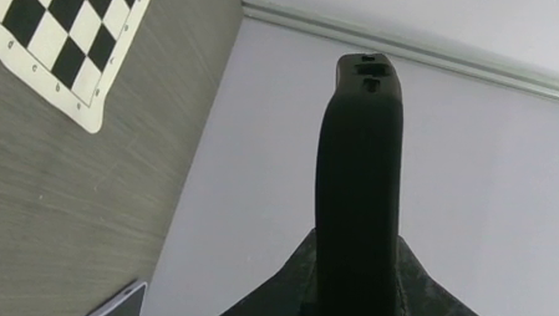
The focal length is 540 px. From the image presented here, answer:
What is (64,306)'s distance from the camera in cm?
61.2

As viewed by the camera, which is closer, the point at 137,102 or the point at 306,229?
the point at 137,102

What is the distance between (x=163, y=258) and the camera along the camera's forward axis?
893mm

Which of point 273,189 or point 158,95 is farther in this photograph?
point 273,189

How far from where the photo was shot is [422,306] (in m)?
0.09

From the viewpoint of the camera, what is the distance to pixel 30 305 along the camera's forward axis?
0.54 m

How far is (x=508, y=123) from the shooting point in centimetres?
90.5

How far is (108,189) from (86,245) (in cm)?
6.6

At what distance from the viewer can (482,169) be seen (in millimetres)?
890

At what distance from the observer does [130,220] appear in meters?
0.72

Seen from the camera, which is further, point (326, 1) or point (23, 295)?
point (326, 1)

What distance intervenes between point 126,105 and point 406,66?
1.689 feet

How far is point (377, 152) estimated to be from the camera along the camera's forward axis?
0.08 m

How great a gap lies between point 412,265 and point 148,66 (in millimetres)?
589

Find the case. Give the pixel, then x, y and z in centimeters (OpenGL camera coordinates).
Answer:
(121, 307), at (-20.5, -19.9, -74.0)

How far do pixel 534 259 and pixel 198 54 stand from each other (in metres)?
0.63

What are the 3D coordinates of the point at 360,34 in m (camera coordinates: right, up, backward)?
(0.145, 0.219, -0.948)

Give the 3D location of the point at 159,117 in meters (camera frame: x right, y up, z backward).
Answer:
(-0.151, 0.052, -0.731)
